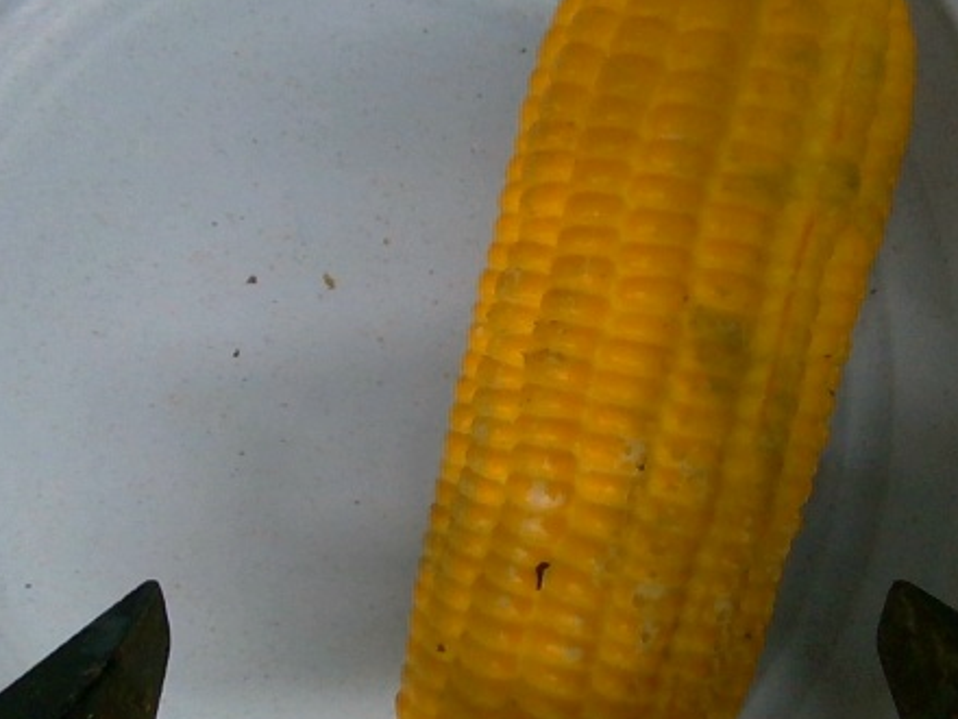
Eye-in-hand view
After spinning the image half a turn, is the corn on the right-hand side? no
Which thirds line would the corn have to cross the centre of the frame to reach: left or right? left
